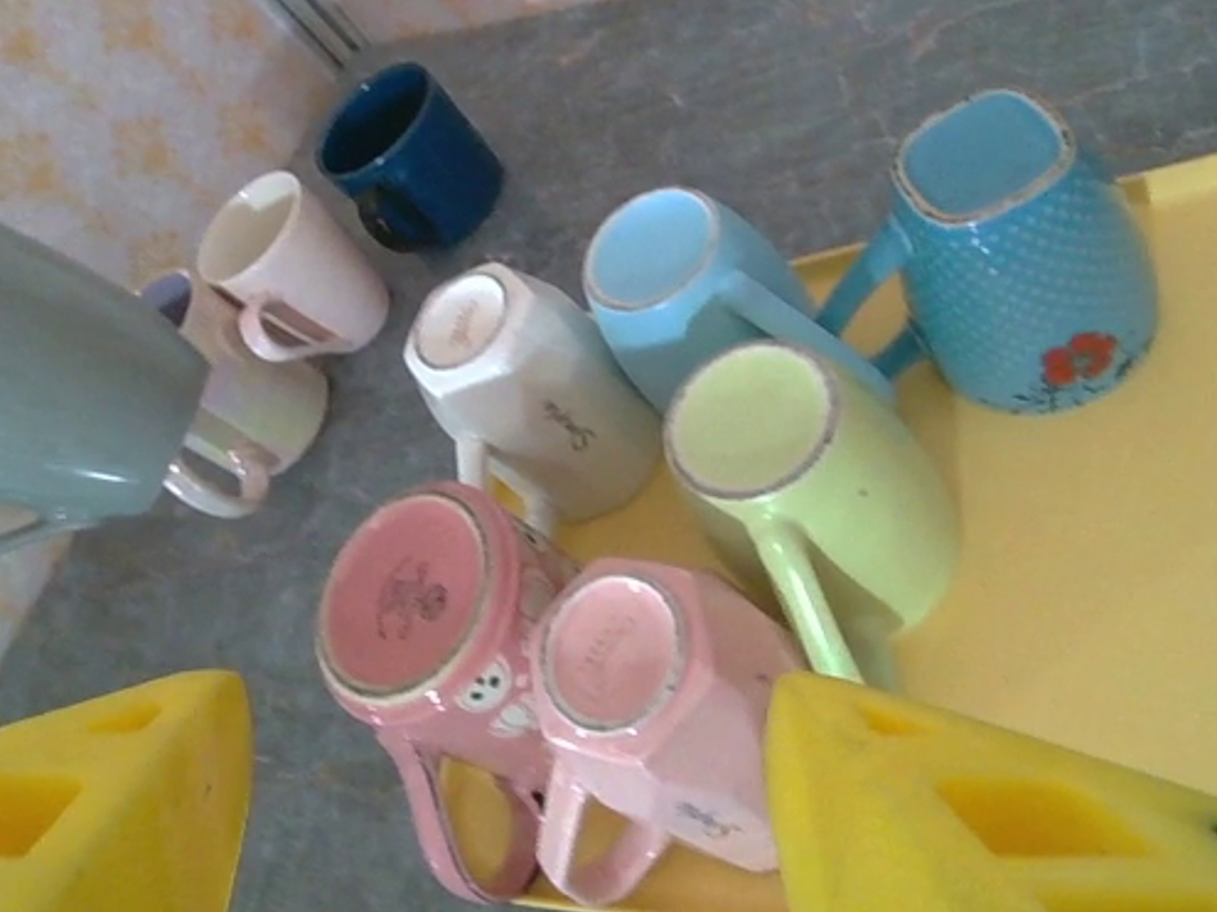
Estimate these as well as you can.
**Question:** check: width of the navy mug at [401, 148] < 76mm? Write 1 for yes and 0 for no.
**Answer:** 0

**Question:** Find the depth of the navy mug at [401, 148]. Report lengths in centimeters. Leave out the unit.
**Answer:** 54.9

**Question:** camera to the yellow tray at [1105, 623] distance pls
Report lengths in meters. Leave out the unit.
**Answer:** 0.307

